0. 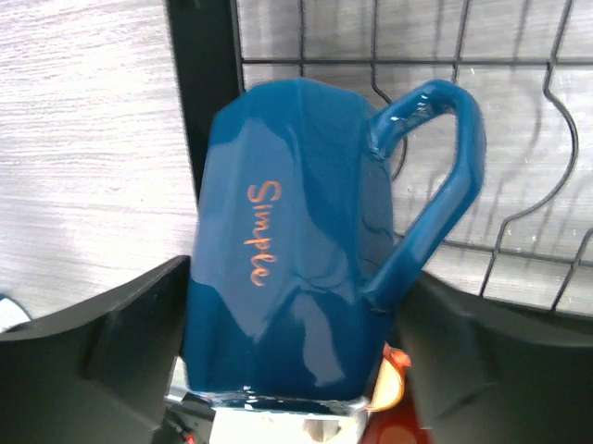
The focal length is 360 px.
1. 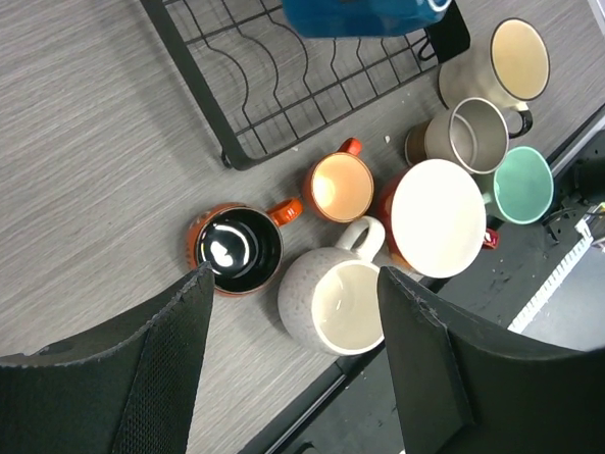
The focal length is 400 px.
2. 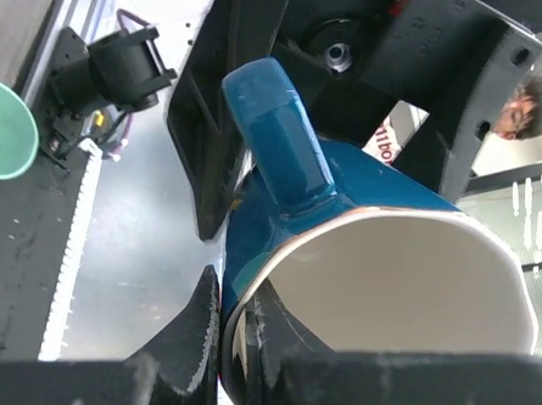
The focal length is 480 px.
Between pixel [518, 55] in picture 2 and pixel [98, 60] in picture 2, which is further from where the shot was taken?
pixel [98, 60] in picture 2
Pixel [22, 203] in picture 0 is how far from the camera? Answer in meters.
0.351
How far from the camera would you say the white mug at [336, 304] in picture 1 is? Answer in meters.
0.408
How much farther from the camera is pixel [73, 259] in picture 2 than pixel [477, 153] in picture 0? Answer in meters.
0.447
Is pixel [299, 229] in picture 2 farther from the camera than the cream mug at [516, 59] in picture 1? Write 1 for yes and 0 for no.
0
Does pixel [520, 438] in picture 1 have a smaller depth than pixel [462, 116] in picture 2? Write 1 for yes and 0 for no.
1
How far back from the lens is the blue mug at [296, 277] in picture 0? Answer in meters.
0.094
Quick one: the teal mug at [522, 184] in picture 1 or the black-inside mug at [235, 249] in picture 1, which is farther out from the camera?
teal mug
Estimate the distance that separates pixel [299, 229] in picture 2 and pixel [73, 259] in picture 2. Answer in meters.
0.491
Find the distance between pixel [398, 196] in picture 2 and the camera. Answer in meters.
0.120
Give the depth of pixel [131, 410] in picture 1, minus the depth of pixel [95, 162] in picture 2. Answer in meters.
-0.541
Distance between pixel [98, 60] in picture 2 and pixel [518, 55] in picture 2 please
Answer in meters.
0.441
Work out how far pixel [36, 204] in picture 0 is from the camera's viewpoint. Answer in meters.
0.344
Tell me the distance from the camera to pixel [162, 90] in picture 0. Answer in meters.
0.233
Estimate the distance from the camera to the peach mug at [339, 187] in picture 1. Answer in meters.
0.371
